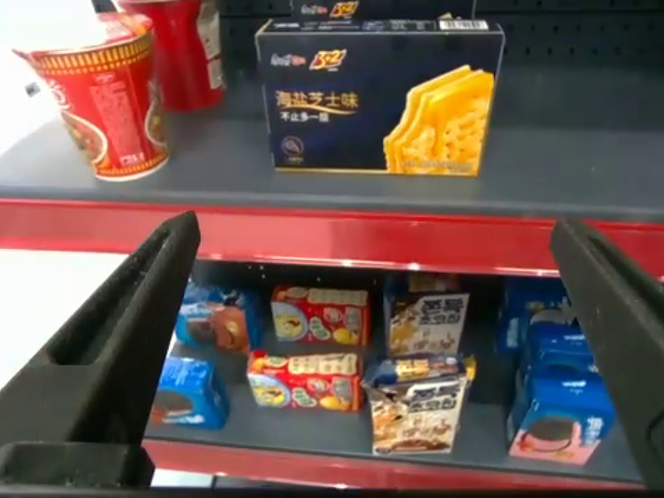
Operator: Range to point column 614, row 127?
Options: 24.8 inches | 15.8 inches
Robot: 15.8 inches
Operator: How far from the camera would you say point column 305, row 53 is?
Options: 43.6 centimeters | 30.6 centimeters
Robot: 30.6 centimeters
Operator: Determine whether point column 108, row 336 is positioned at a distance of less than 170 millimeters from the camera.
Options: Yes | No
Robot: Yes
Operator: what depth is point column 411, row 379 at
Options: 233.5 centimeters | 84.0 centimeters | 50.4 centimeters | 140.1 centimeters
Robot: 50.4 centimeters
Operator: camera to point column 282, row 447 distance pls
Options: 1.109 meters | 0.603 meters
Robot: 0.603 meters
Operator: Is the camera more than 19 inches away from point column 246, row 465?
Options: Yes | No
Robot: Yes
